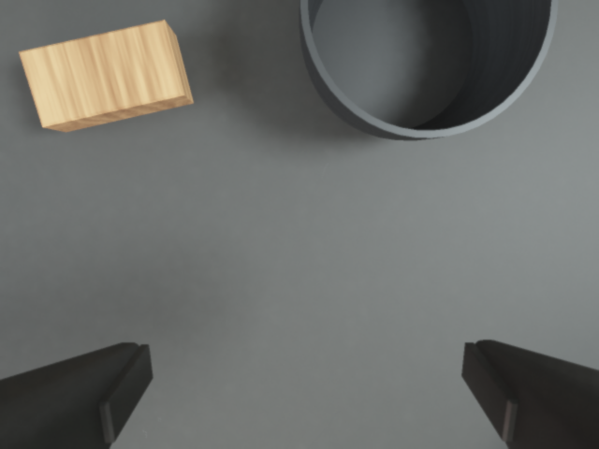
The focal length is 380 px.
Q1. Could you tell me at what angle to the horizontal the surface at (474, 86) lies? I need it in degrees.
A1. 78

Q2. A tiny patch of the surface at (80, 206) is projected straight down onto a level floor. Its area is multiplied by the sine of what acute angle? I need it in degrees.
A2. 90

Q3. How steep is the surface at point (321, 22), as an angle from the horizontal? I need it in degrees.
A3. 0

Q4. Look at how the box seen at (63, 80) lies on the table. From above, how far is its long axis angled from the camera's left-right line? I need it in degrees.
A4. 13

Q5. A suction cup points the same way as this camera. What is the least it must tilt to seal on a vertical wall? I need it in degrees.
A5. 82

